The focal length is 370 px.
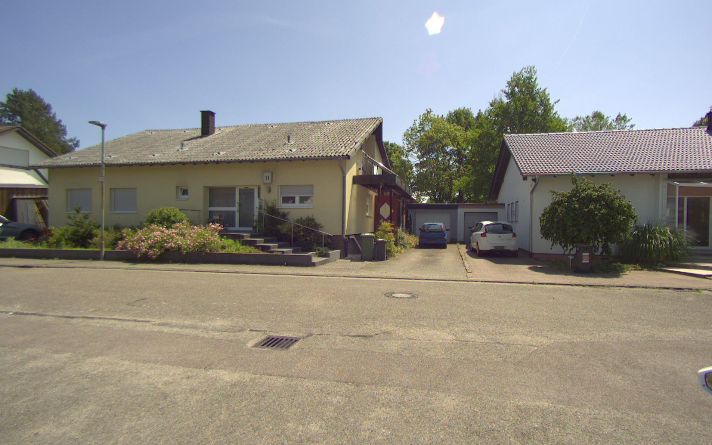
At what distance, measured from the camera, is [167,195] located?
17778 millimetres

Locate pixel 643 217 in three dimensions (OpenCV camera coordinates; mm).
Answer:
(11907, -198, 15109)

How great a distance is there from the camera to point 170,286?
8098 millimetres

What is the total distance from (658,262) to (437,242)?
37.1ft

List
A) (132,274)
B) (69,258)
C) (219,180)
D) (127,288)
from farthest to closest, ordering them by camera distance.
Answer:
1. (219,180)
2. (69,258)
3. (132,274)
4. (127,288)

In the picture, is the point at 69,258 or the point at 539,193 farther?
the point at 539,193

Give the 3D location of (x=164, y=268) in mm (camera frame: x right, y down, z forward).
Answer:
(-5811, 1332, 11206)

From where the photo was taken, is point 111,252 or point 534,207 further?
point 534,207

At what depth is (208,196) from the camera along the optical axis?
17.9 m

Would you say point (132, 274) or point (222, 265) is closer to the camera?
point (132, 274)

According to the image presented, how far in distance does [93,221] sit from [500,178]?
2373 centimetres

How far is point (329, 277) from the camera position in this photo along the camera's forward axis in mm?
9802

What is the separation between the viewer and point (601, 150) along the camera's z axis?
55.3 ft

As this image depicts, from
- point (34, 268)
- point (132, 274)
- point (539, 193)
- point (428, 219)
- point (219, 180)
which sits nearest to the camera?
point (132, 274)

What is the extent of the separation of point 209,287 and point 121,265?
5.52 m

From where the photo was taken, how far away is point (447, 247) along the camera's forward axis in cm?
2007

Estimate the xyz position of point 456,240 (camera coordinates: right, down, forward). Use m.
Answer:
(6.67, 1.13, 24.27)

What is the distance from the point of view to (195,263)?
39.1 ft

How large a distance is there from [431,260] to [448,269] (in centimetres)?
199

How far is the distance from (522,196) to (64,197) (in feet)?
77.3

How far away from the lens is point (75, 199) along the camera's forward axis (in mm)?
19375

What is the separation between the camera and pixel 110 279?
885 cm

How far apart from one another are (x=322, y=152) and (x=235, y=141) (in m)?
6.26
